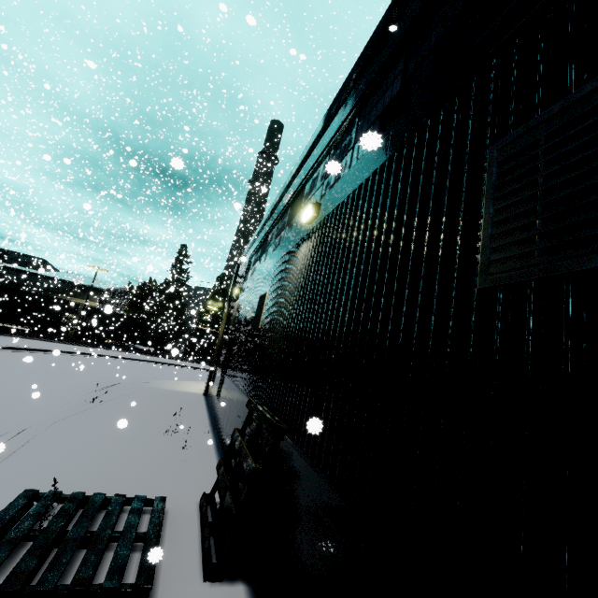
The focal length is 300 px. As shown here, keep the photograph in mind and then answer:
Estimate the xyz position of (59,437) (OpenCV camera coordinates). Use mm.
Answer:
(-5555, 3216, 6930)

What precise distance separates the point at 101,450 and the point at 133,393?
709 centimetres

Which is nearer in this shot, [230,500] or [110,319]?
[230,500]

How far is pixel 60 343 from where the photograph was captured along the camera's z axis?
30.3 m

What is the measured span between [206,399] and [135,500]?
11.1 m

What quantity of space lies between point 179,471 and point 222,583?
3.29 meters

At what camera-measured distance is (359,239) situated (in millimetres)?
3607

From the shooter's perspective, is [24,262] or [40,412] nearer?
[40,412]

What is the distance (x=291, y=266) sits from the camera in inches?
251

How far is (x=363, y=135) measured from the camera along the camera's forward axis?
2465 millimetres

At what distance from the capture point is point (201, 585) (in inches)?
138

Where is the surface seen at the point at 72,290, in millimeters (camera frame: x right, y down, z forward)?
(-33320, -1305, 43969)

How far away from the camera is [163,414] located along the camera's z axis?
10.8 m

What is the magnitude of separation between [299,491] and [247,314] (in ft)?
24.4

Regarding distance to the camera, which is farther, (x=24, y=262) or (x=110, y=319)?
(x=24, y=262)

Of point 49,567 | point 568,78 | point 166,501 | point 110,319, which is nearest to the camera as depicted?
point 568,78

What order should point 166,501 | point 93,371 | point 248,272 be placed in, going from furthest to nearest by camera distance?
point 93,371 → point 248,272 → point 166,501

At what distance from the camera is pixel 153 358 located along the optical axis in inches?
1332

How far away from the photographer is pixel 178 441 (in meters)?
8.30

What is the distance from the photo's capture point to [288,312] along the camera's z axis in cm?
567

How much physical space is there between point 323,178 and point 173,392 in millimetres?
13490

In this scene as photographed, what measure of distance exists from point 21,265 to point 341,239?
58.7m

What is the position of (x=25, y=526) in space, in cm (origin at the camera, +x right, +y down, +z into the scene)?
(-330, 275, 361)
